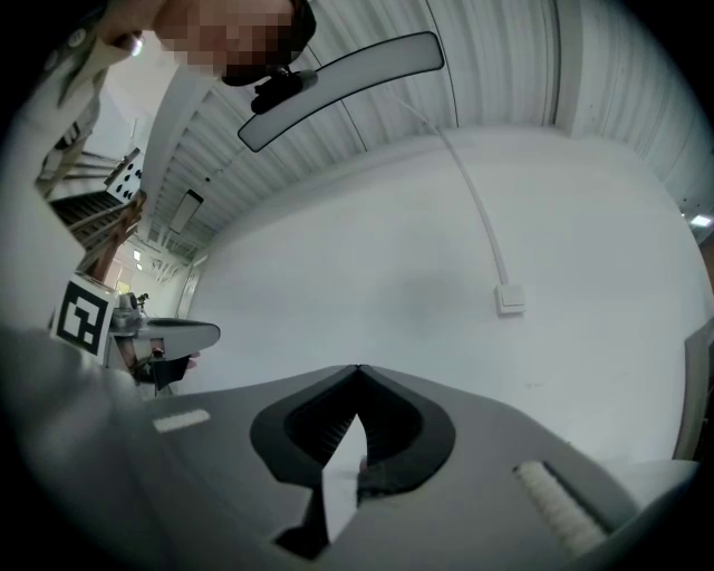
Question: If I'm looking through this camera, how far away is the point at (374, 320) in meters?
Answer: 0.61

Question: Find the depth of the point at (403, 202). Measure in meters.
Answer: 0.77

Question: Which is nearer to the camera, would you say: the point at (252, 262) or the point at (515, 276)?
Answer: point at (515, 276)

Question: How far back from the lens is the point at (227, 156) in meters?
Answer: 1.12

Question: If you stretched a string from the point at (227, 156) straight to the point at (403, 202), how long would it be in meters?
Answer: 1.70

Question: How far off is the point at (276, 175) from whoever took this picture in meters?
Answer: 1.40

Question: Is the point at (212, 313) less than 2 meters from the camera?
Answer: Yes

